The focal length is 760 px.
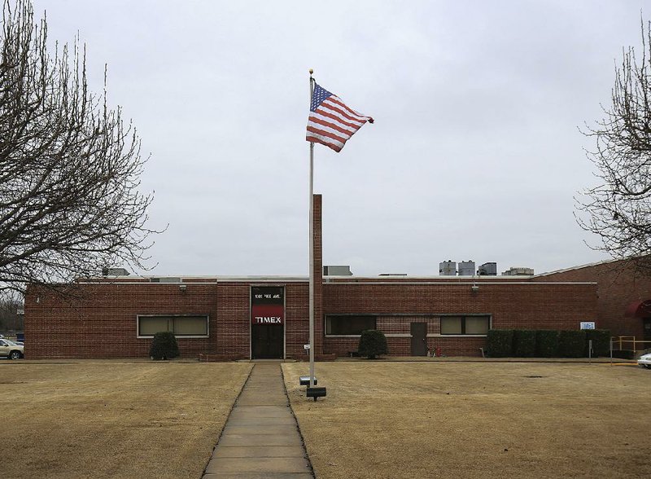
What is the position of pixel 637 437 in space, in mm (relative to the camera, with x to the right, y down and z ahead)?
(6239, 3945, 15148)

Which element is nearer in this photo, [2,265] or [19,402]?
[2,265]

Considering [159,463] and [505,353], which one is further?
[505,353]

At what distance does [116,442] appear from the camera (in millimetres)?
14266

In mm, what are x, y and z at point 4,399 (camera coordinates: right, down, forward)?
(-9441, 4702, 22281)

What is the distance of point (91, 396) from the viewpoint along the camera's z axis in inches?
906

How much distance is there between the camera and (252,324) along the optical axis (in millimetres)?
44938

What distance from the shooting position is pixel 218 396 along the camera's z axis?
22797 mm

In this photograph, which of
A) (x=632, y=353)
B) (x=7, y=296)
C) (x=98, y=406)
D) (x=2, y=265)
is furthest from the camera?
(x=632, y=353)

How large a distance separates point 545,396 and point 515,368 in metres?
13.5

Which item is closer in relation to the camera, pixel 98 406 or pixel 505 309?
pixel 98 406

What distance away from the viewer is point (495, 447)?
1392cm

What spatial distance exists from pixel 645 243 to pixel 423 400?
10.6 metres

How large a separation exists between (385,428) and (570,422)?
4438mm

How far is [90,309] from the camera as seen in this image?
46656 millimetres

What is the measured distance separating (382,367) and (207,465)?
2532 cm

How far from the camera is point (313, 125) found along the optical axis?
2106 cm

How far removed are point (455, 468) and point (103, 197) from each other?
287 inches

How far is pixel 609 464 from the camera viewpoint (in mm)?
12375

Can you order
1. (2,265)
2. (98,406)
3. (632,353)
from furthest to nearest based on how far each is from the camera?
(632,353)
(98,406)
(2,265)

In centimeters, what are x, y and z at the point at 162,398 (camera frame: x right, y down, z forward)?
(-477, 465, 2216)

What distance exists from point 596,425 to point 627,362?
28290 mm

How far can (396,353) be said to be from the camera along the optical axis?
47.5 metres
